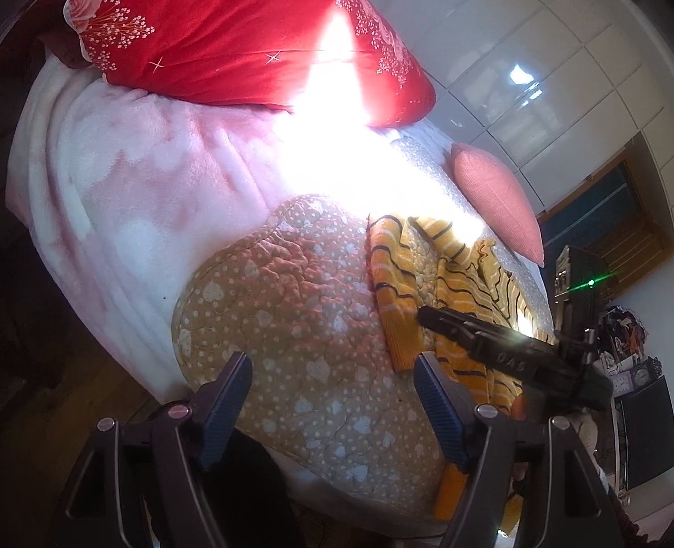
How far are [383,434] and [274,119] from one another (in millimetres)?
397

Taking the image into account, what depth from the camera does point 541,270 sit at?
2.805 meters

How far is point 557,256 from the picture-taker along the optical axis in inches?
103.84

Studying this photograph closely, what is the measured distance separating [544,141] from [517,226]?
5.574ft

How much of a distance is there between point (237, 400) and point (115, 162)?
208 millimetres

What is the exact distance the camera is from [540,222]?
2.468m

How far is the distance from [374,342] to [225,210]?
0.519ft

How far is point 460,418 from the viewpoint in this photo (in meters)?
0.071

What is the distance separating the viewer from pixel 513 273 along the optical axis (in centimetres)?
63.5

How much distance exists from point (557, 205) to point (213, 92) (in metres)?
3.190

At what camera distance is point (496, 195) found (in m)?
0.639

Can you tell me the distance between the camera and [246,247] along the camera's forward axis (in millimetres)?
186

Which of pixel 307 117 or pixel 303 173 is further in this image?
pixel 307 117

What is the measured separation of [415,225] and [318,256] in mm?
206

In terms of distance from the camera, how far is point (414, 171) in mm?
538

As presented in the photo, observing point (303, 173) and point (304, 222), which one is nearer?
point (304, 222)

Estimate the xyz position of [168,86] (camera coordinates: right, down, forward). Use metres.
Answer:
(-0.190, -0.217, 0.213)

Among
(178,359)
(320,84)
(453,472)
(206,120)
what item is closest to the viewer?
(178,359)

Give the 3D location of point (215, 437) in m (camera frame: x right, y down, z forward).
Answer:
(-0.037, 0.050, 0.067)

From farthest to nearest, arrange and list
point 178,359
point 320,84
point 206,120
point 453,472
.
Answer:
point 320,84
point 206,120
point 453,472
point 178,359

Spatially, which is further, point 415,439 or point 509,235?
point 509,235

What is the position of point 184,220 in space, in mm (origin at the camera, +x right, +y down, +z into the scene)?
(-109, -39, 172)

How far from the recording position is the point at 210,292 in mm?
160
